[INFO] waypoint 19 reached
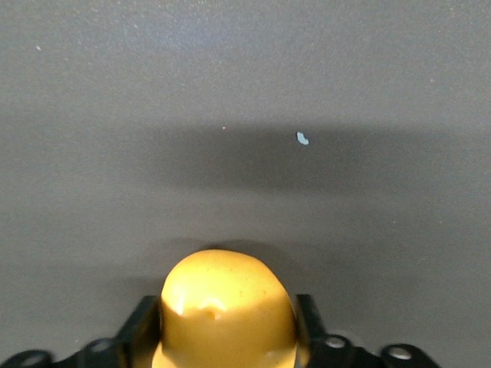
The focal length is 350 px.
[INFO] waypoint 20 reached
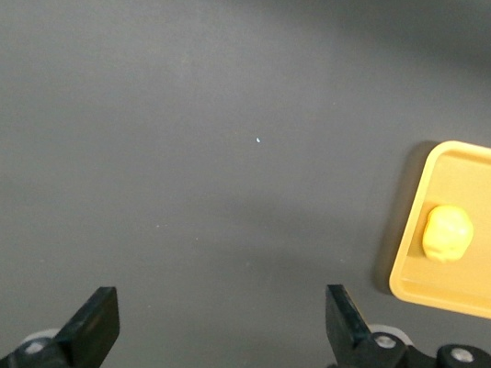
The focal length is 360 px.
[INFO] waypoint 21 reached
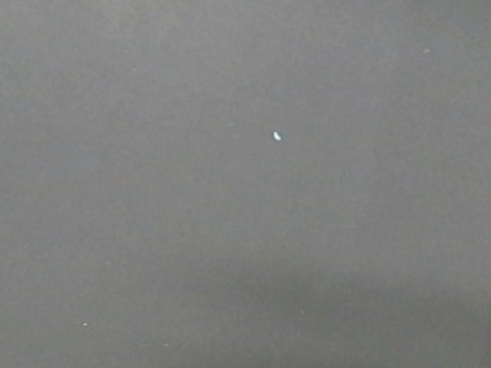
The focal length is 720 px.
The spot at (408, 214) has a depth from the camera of 56.5 cm.
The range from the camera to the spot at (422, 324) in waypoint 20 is 61.5 cm.
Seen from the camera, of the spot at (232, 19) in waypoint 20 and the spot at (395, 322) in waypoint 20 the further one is the spot at (395, 322) in waypoint 20.
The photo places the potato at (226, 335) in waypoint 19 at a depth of 13.3 cm.
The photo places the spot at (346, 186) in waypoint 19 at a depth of 16.3 cm.
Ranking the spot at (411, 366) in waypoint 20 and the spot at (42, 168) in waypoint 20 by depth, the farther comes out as the spot at (42, 168) in waypoint 20.
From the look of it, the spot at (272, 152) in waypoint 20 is 56.0 cm from the camera.
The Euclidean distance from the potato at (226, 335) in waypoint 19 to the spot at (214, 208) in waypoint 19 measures 5.8 cm.
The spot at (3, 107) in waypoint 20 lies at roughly 55.0 cm from the camera.
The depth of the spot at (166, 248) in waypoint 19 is 17.2 cm.
